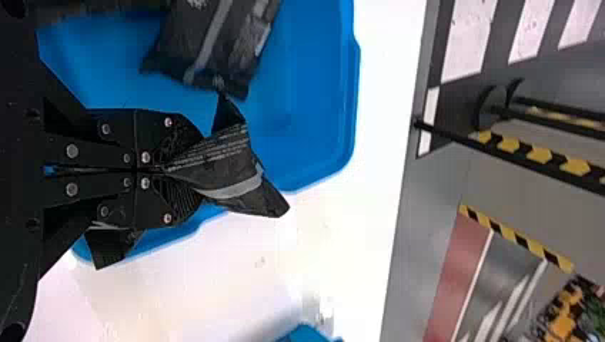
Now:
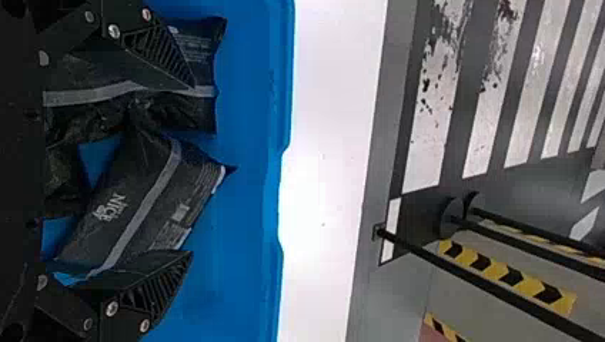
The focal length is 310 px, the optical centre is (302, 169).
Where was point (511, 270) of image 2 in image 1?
[555, 155]
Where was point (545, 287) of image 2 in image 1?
[590, 167]
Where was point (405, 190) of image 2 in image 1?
[445, 78]
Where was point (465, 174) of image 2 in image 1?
[512, 57]
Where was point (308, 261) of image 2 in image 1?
[370, 97]
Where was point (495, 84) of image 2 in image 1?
out of view
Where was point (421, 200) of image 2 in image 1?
[461, 89]
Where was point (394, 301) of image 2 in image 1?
[430, 192]
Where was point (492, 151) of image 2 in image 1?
[546, 29]
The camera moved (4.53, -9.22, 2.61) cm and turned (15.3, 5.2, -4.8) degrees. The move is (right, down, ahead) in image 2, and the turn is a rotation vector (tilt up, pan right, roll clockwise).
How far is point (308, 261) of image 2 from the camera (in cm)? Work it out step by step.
Match in image 1: (370, 97)
Lens distortion: small
Corrected for the turn = (370, 97) rotated by (-15.3, -5.2, 4.8) degrees = (342, 186)
Disparity in y = 186 − 261 = -75 px
Pixels from centre = 186 − 169 = 17 px
Depth = (focal length × move down − pixels from centre × move ahead) ÷ disparity = (310 × (-9.22) − 17 × 2.61) ÷ (-75) = (-2858.2 − 44.37) ÷ (-75) = -2902.57 ÷ (-75) = 38.7 cm
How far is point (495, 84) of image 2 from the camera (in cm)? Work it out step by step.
Match in image 1: out of view, so can't triangulate
Estimated depth ≈ 221.0 cm
